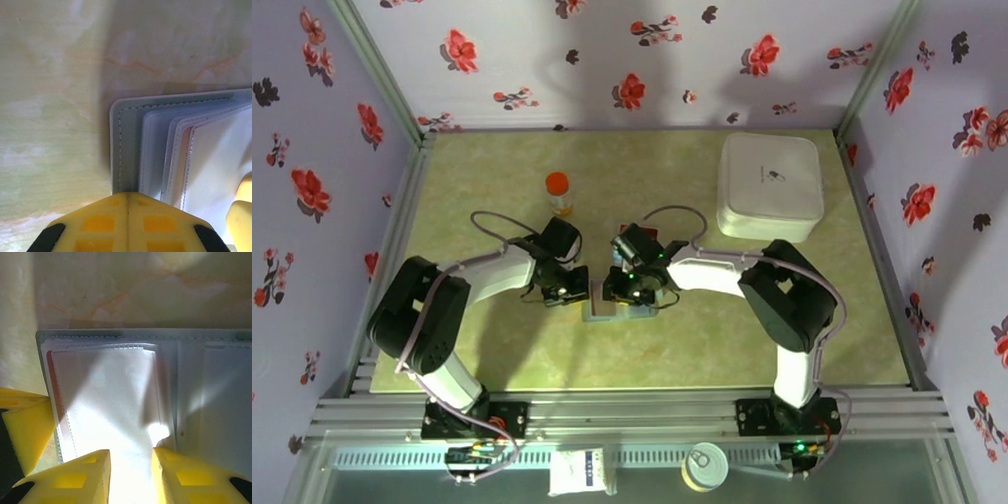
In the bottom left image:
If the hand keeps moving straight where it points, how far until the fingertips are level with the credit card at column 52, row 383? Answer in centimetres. 2.6
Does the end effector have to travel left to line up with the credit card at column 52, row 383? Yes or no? Yes.
